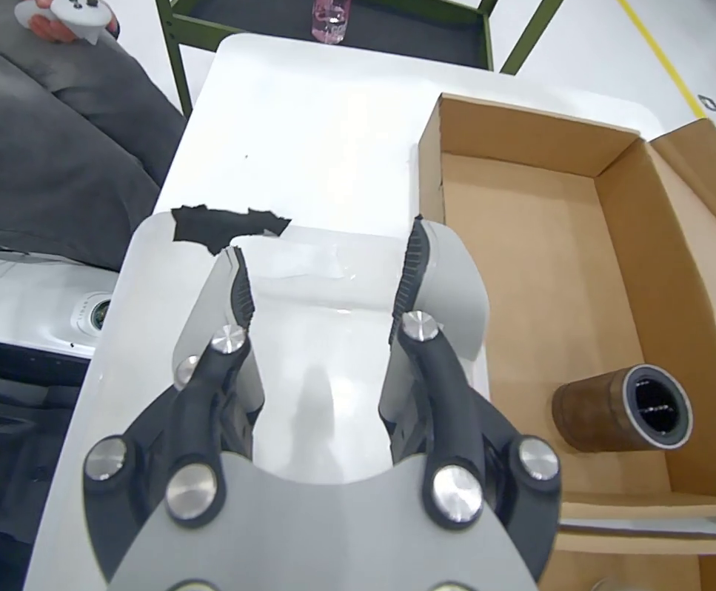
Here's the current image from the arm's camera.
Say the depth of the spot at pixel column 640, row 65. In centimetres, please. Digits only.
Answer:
169.6
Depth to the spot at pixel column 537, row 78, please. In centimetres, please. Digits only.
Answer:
147.8
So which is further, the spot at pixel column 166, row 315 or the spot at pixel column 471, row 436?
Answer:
spot at pixel column 166, row 315
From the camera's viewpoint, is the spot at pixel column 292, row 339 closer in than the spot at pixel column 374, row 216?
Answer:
Yes.
